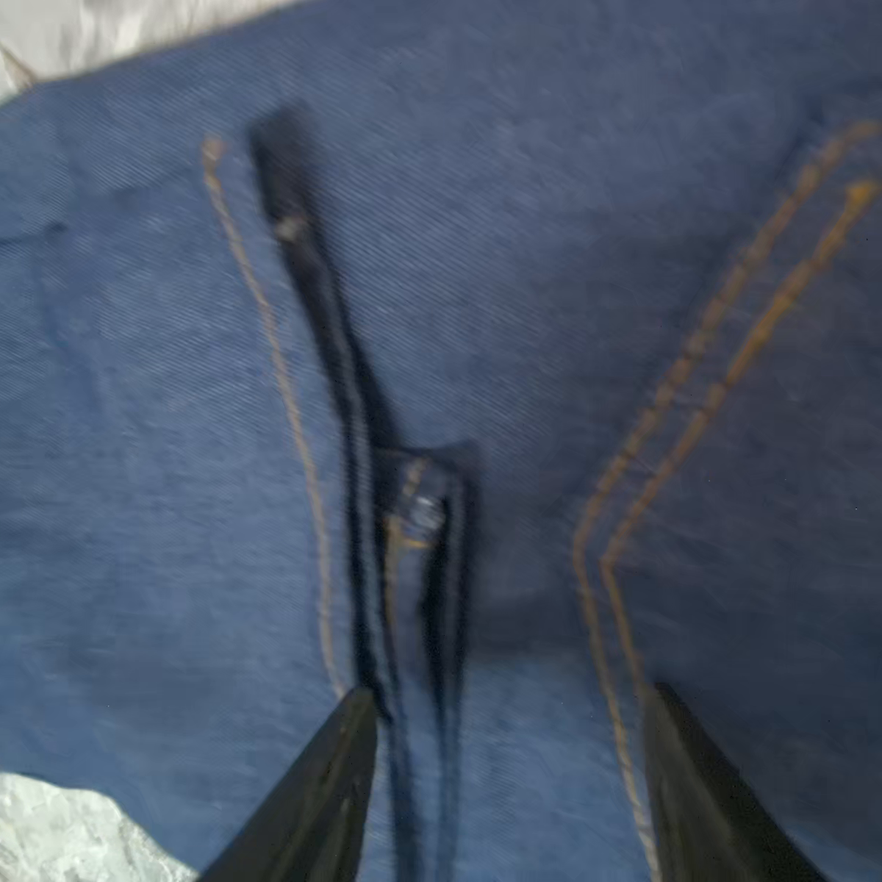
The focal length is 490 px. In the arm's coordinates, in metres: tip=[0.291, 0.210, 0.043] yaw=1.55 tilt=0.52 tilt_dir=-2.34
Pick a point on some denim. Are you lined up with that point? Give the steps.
Denim: at (506, 317)
Spot straight below the gripper: (533, 683)
Gap right in the image ≈ -0.004 m
Gap up in the image ≈ 0.072 m
Image right, in the arm's axes = (cos(yaw), sin(yaw)) = (cos(1.55), sin(1.55)) = (0.021, 1.000)
Image up, in the arm's axes = (-sin(yaw), cos(yaw)) = (-1.000, 0.021)
Move = gap right * image right + gap up * image up = -0.004 * (0.021, 1.000) + 0.072 * (-1.000, 0.021) = (-0.072, -0.002) m
Target = tip + move = (0.291, 0.210) + (-0.072, -0.002) = (0.219, 0.208) m
Distance to move = sqrt((-0.072)^2 + (-0.002)^2) = 0.072 m
Lined up (within 0.02 m)? 0.072 >= 0.02, so no
